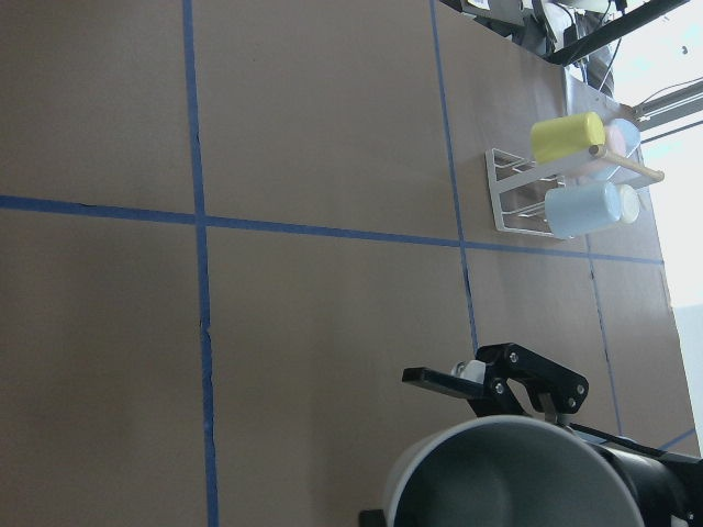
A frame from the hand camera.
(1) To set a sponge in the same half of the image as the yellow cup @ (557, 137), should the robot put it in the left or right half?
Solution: right
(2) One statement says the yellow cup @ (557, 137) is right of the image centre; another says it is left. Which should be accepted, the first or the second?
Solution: the first
